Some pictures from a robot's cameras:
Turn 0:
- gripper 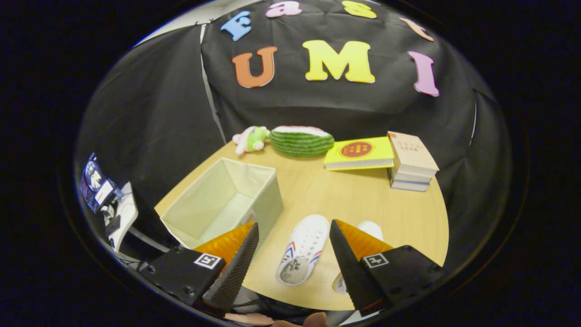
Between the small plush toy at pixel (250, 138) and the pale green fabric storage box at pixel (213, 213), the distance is 0.433 m.
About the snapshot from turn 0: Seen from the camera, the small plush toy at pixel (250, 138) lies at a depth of 0.684 m.
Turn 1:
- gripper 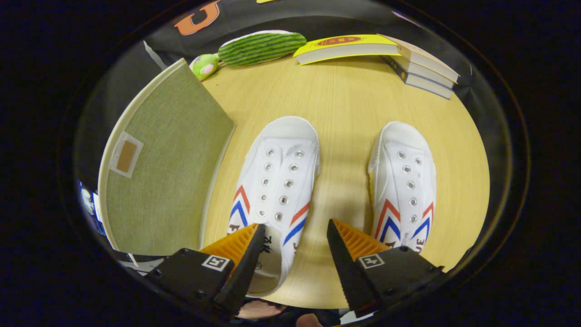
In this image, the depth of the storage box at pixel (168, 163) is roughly 0.128 m.
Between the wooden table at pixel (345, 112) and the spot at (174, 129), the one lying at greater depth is the wooden table at pixel (345, 112).
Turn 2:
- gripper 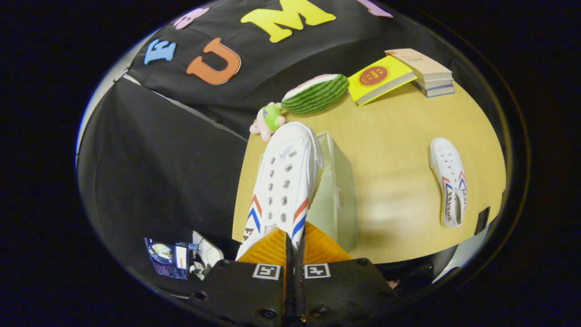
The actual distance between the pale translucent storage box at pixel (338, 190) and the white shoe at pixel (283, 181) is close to 0.130 m.
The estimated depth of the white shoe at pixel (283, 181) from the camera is 0.142 m.
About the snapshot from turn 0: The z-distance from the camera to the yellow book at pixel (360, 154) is 0.521 m.
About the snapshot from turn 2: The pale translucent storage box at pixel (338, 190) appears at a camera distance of 0.238 m.
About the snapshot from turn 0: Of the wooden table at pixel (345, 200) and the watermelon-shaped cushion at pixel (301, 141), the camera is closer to the wooden table.
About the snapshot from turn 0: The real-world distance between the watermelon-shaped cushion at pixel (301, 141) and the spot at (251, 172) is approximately 0.286 m.
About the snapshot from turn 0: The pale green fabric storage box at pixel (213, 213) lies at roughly 0.414 m from the camera.
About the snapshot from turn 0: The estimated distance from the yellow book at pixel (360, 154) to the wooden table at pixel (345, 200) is 0.210 m.
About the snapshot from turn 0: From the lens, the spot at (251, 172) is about 0.380 m away.
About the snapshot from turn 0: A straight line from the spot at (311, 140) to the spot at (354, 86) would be 0.413 m long.
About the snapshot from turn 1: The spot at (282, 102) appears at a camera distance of 0.256 m.
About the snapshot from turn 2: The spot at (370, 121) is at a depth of 0.419 m.
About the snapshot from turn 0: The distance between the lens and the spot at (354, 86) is 0.594 m.
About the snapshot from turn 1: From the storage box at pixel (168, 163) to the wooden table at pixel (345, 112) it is 0.272 m.
